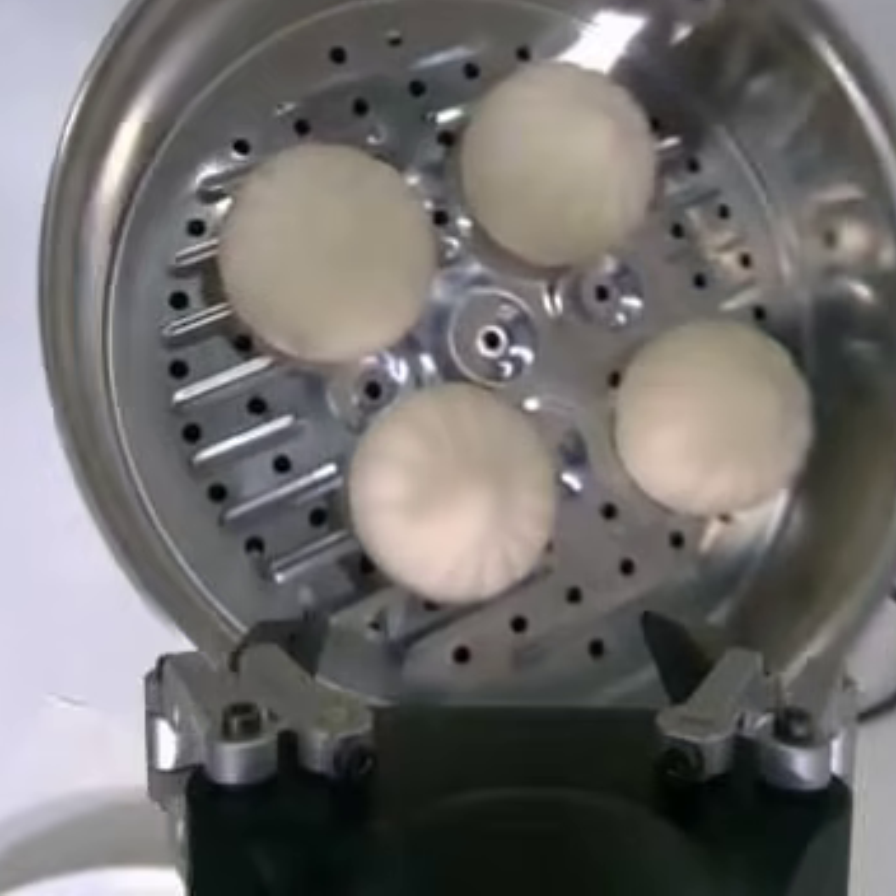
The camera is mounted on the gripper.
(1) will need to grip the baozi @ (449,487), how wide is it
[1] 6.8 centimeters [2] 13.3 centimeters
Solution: [1]
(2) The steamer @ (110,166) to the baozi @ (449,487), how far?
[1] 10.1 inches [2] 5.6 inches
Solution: [2]
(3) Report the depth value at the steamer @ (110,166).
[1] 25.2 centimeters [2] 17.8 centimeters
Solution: [1]
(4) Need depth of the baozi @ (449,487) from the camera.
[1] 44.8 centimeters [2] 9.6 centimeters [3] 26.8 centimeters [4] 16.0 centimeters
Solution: [3]
